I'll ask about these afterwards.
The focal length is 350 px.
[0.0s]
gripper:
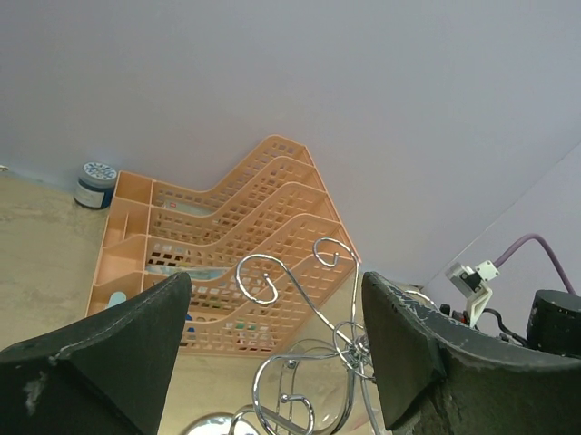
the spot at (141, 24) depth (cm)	55.4
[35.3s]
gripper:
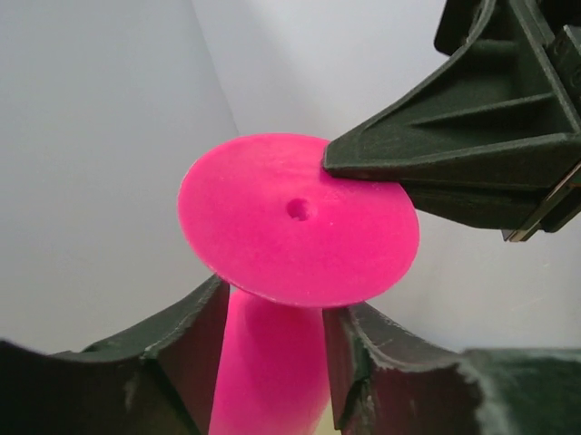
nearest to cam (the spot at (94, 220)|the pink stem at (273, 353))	pink stem at (273, 353)
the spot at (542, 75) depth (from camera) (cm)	12.1
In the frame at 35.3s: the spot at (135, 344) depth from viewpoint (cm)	7.4
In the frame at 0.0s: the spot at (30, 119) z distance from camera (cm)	61.5
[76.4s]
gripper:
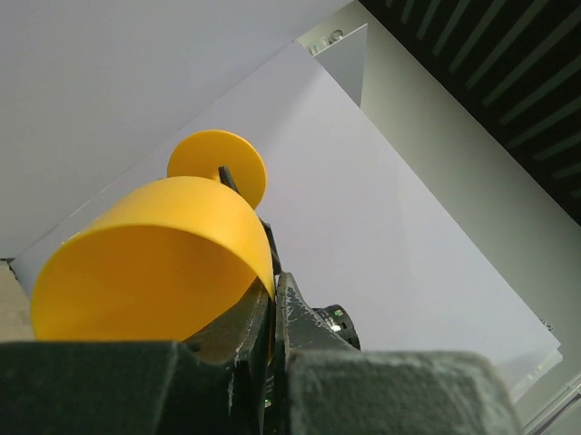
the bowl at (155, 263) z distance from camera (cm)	16.6
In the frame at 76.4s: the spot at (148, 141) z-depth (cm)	86.3
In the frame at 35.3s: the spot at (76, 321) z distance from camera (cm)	56.7
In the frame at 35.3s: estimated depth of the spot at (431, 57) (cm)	53.8
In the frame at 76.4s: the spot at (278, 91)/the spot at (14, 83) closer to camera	spot at (14, 83)
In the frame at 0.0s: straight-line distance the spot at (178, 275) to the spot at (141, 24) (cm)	57.0
